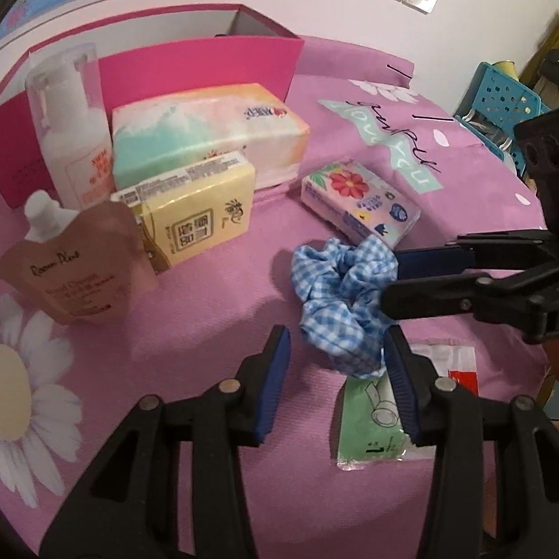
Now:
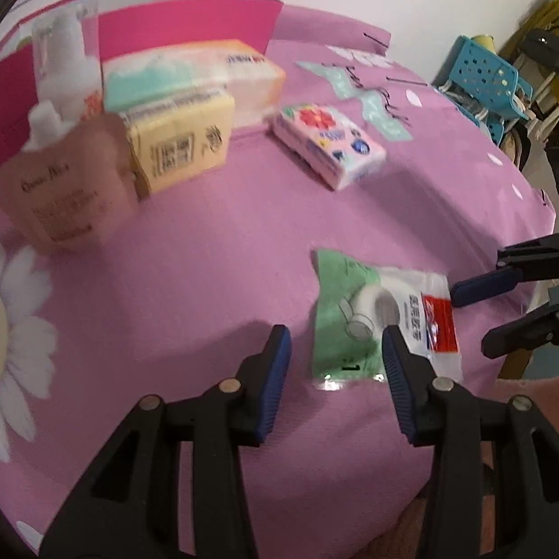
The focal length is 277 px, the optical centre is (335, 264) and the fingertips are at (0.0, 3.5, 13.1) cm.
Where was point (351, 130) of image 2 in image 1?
[385, 193]
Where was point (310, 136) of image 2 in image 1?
[348, 209]
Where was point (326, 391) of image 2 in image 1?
[350, 471]
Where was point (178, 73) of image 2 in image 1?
[192, 131]
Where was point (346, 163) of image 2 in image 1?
[389, 237]
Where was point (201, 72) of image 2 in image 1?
[217, 131]
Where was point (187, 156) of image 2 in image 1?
[207, 230]
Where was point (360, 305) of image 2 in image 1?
[388, 391]
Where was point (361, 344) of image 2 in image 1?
[386, 429]
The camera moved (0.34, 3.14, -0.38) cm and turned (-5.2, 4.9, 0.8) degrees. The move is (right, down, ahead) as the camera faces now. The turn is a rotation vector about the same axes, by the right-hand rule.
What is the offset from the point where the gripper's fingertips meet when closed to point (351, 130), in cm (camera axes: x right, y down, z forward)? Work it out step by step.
In image 1: (385, 193)
Lens distortion: too large to triangulate
Depth ≈ 18.9 cm
Right of the camera ≈ 1.2 cm
Down from the camera ≈ -10.0 cm
From the fingertips = (right, down, depth) - fingertips = (1.2, -10.0, 18.9) - (0.0, 3.5, 13.1) = (1.2, -13.5, 5.8) cm
Between the fingers? no
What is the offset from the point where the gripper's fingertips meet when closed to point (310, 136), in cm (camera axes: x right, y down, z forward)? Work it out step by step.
In image 1: (348, 209)
Lens distortion: too large to triangulate
Depth ≈ 17.2 cm
Right of the camera ≈ -1.6 cm
Down from the camera ≈ -8.6 cm
From the fingertips = (right, down, depth) - fingertips = (-1.6, -8.6, 17.2) - (0.0, 3.5, 13.1) = (-1.6, -12.1, 4.1) cm
Between the fingers? no
